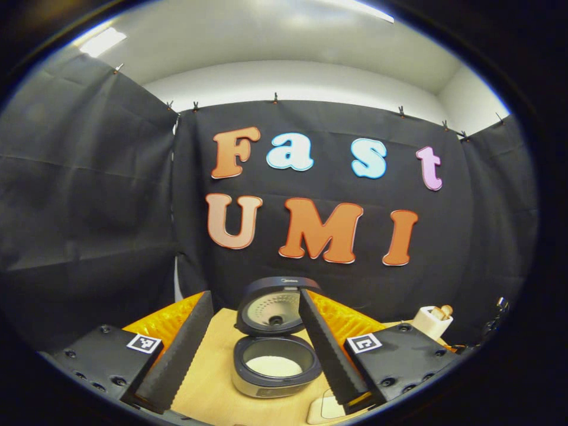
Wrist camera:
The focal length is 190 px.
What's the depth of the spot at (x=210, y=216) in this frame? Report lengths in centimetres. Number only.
96
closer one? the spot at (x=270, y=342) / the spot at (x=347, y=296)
spot at (x=270, y=342)
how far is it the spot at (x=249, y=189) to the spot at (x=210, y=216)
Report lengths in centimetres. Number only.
28
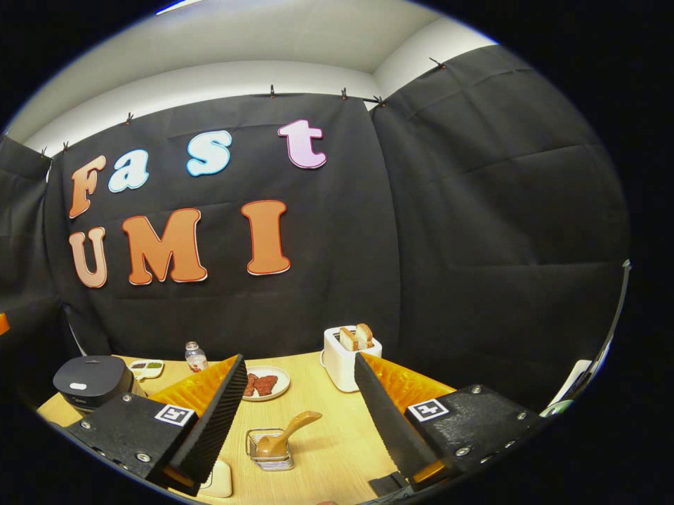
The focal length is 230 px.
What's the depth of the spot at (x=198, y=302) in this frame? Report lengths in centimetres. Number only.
72
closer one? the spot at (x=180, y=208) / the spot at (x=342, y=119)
spot at (x=180, y=208)
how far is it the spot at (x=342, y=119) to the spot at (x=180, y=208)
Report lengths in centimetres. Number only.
85
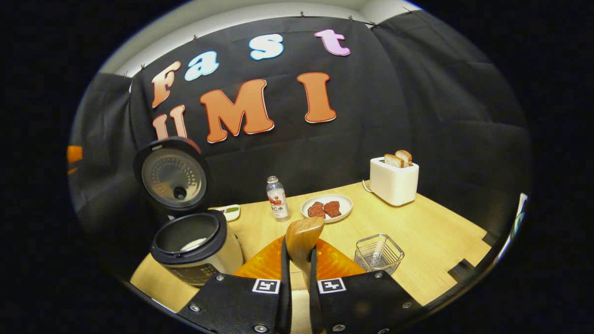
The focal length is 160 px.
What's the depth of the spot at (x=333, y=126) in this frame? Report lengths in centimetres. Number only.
76
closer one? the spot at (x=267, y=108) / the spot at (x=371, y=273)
spot at (x=371, y=273)
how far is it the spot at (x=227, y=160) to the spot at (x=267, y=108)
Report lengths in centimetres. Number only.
36
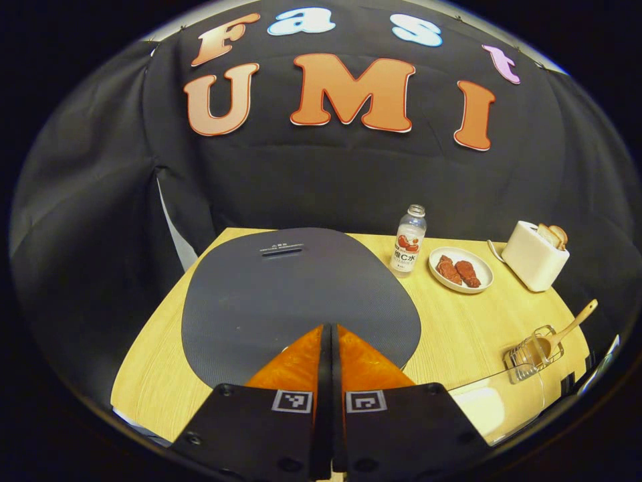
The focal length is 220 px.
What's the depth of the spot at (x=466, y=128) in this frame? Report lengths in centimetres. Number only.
47
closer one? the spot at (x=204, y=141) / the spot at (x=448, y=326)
spot at (x=448, y=326)
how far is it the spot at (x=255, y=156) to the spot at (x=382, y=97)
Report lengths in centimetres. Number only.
46
